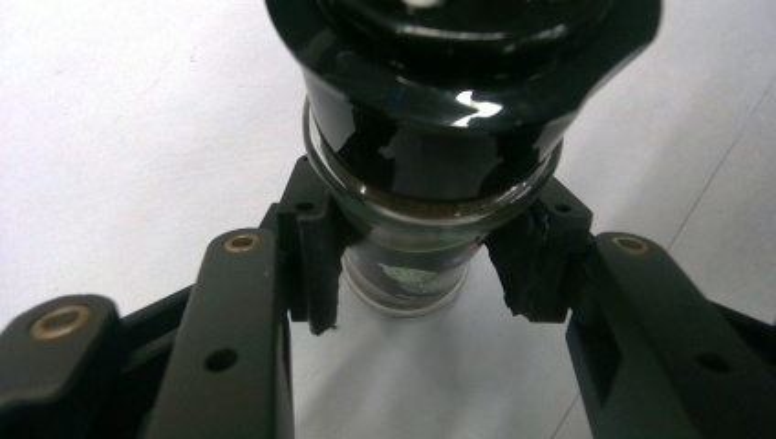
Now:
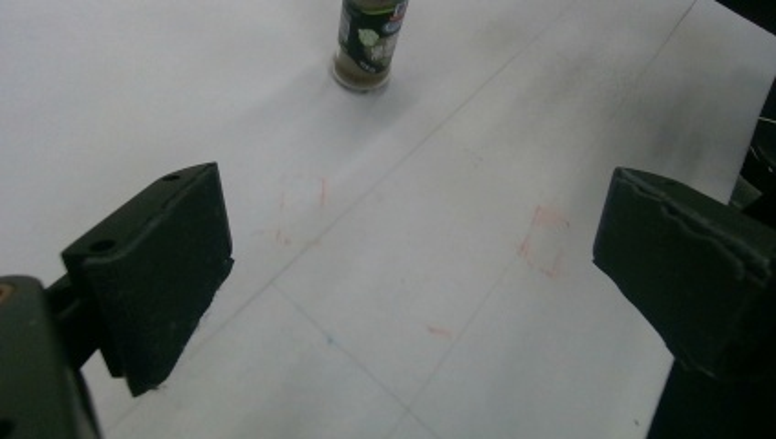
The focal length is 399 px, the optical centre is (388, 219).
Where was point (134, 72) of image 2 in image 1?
out of view
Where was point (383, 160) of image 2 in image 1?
out of view
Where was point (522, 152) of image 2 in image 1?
out of view
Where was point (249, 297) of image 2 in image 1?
out of view
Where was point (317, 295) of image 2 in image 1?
out of view
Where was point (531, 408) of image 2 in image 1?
out of view
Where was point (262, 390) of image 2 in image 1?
out of view
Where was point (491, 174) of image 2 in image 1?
out of view
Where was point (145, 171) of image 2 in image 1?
out of view
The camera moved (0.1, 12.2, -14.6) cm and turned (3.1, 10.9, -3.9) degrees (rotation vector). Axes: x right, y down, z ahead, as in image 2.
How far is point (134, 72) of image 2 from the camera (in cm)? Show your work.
Same point in image 1: out of view, so can't triangulate
Depth ~ 24.1 cm
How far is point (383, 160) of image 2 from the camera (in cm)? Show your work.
Same point in image 1: out of view, so can't triangulate
Depth ~ 25.2 cm
